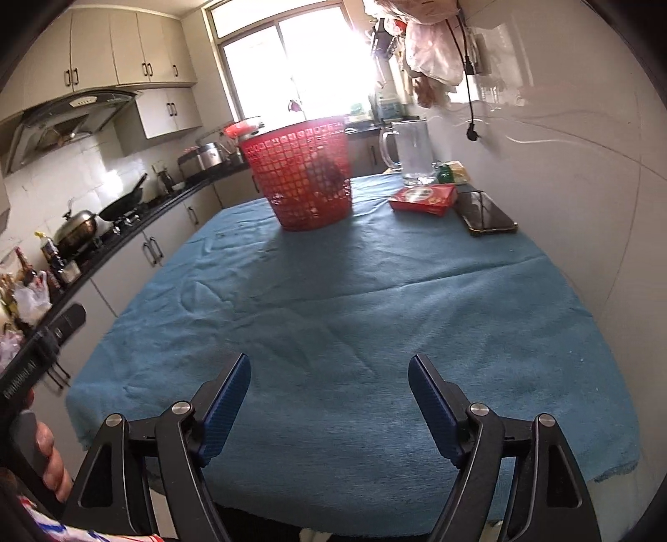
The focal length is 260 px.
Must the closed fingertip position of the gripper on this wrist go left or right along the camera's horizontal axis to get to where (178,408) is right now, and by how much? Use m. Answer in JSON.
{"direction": "left", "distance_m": 0.052}

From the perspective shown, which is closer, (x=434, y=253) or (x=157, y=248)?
(x=434, y=253)

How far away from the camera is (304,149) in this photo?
13.31 inches

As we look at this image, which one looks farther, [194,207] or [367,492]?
[194,207]

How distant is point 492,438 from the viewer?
5.4 centimetres

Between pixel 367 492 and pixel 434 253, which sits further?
pixel 434 253

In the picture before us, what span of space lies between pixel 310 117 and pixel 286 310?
2.045 m

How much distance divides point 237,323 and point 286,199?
0.226m

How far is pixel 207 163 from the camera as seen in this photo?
1491 millimetres

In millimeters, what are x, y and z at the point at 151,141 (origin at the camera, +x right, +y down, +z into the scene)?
(-1303, -1074, 1303)

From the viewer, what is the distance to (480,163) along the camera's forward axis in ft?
2.038

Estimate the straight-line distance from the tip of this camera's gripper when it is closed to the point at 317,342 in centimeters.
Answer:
10.1

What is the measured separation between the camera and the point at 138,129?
3.656 ft

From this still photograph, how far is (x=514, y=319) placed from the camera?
0.608 ft

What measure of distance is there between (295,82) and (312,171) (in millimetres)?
1924

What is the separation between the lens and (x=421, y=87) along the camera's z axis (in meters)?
0.784

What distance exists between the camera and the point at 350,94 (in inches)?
62.87

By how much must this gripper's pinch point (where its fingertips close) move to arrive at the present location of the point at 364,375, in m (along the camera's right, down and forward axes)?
(0.026, 0.031, 0.060)

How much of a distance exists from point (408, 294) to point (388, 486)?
0.591 feet

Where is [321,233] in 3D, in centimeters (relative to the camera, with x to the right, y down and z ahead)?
(-1.3, -8.9, 41.3)

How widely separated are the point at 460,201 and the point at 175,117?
210.3 cm

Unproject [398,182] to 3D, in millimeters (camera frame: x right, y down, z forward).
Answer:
(165, -253, 561)

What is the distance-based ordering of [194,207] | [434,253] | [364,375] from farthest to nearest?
[194,207], [434,253], [364,375]

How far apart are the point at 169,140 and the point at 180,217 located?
3.495ft

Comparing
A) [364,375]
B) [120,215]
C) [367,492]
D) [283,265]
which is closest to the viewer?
[367,492]

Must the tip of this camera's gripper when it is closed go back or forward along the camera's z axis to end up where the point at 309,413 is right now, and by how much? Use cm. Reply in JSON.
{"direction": "forward", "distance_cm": 4.2}

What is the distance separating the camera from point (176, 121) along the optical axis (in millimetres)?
1417
